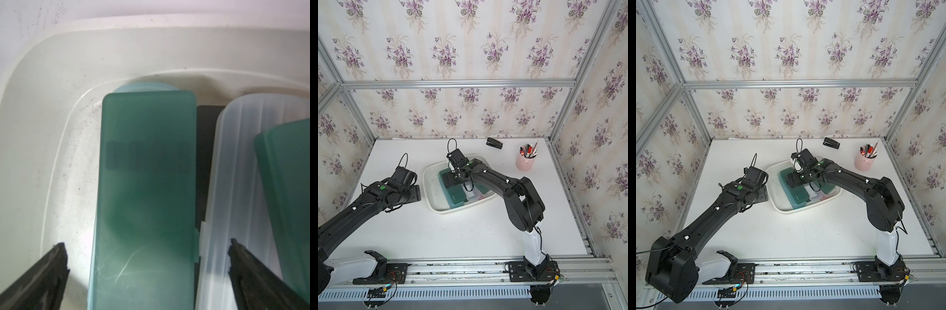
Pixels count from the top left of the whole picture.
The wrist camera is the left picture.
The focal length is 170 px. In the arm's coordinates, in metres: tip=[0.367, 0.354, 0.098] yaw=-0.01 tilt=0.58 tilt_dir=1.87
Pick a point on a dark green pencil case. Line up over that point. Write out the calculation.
Dark green pencil case: pixel (145, 174)
Going straight down, the gripper lands at: (150, 239)
Offset right in the image ~ -0.004 m
Offset up in the image ~ 0.040 m
Image right, in the arm's axes = (cos(yaw), sin(yaw)) = (cos(-0.01), sin(-0.01)) = (1.000, -0.010)
Image up, in the arm's axes = (-sin(yaw), cos(yaw)) = (0.010, 1.000)
Move = offset right * image right + offset up * image up = -0.004 * (1.000, -0.010) + 0.040 * (0.010, 1.000) = (-0.004, 0.040) m
New position = tip + move = (0.367, 0.354) + (-0.004, 0.040) = (0.363, 0.394) m
Distance to move = sqrt((-0.004)**2 + 0.040**2) = 0.040 m
Lined up to begin with (within 0.02 m)? 0.040 >= 0.02, so no
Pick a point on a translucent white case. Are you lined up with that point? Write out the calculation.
Translucent white case: pixel (242, 188)
Going straight down, the gripper lands at: (150, 239)
Offset right in the image ~ 0.065 m
Offset up in the image ~ 0.031 m
Image right, in the arm's axes = (cos(yaw), sin(yaw)) = (cos(-0.01), sin(-0.01)) = (1.000, -0.010)
Image up, in the arm's axes = (-sin(yaw), cos(yaw)) = (0.010, 1.000)
Move = offset right * image right + offset up * image up = 0.065 * (1.000, -0.010) + 0.031 * (0.010, 1.000) = (0.065, 0.030) m
New position = tip + move = (0.367, 0.354) + (0.065, 0.030) = (0.432, 0.384) m
Distance to move = sqrt(0.065**2 + 0.030**2) = 0.072 m
Lined up (within 0.02 m)? 0.072 >= 0.02, so no
